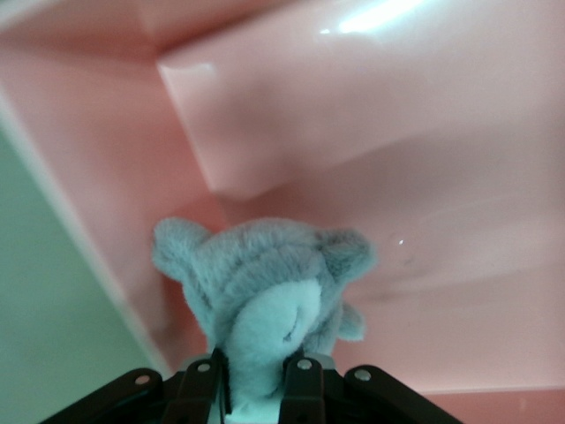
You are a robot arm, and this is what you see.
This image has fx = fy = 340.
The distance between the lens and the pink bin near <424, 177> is 20.1 cm.
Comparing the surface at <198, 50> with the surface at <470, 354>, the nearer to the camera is the surface at <198, 50>.
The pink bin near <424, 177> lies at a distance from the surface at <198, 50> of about 14.9 cm.
